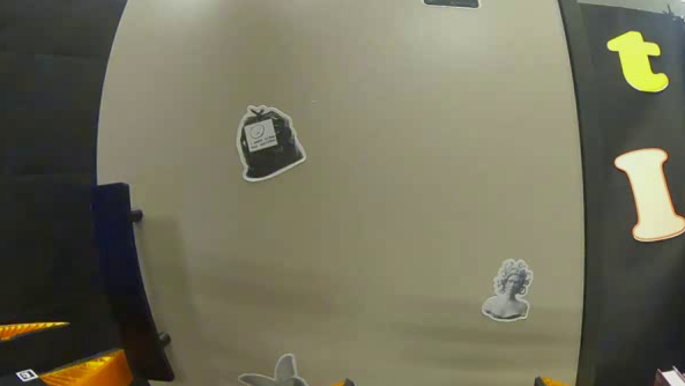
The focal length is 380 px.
the surface at <613, 88> or the surface at <654, 170> in front = the surface at <654, 170>
the surface at <557, 27> observed depth = 9.9 inches
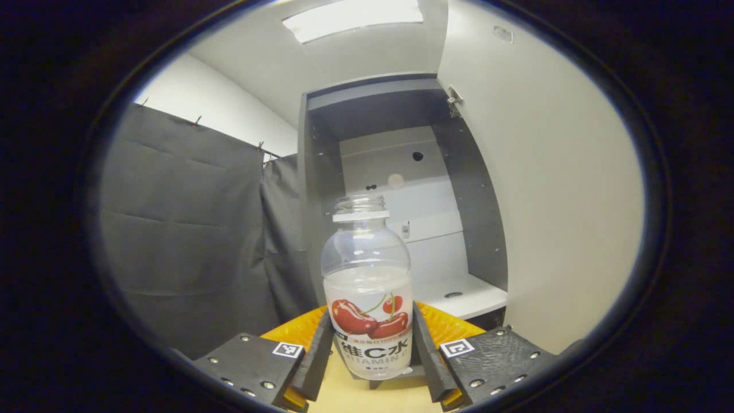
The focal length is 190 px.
the surface at <504, 215> or the open cabinet at pixel <401, 189> in front = the surface at <504, 215>
the surface at <387, 99> observed depth = 14.8 inches
